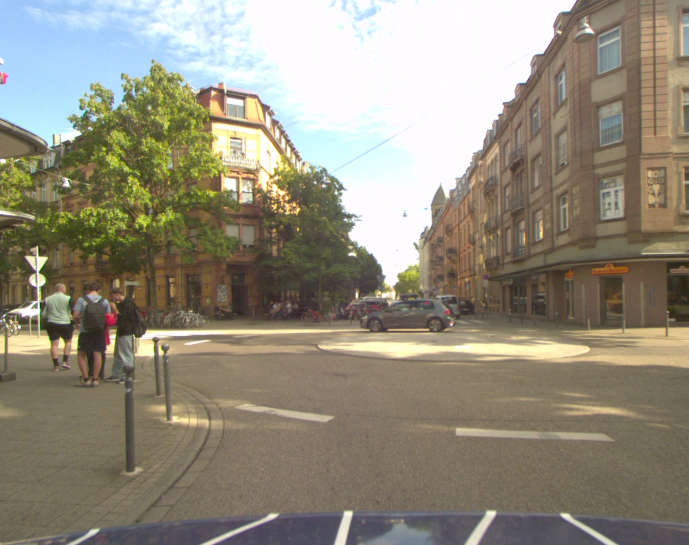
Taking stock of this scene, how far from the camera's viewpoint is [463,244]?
189ft

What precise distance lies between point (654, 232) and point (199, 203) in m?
24.9

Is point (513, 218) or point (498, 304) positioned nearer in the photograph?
point (513, 218)

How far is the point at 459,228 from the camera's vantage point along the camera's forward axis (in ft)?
192

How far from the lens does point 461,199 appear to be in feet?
186

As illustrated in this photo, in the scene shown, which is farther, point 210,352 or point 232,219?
point 232,219

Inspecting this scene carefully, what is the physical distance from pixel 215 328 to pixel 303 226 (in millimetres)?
8359

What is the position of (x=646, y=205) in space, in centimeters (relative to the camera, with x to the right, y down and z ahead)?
(1347, -294, 1892)

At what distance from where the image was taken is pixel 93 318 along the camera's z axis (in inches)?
274

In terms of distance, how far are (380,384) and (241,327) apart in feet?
61.9

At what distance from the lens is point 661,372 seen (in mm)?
8400

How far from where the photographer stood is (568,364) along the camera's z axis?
30.7 ft

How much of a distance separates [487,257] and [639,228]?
894 inches

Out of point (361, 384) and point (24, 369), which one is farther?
point (24, 369)

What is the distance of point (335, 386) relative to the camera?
7.65 m

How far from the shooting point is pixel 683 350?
37.5 feet

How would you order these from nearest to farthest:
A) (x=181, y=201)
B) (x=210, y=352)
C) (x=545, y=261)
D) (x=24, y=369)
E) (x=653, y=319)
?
(x=24, y=369)
(x=210, y=352)
(x=653, y=319)
(x=545, y=261)
(x=181, y=201)

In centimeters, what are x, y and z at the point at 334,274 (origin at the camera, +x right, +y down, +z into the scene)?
(-68, 23, 2941)

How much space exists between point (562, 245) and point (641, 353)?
1415 cm

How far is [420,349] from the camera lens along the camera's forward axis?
1171cm

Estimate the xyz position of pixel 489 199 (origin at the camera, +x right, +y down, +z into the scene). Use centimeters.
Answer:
(1404, -697, 4153)

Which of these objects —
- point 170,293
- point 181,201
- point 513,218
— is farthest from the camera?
point 170,293

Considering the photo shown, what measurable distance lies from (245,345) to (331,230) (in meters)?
12.6
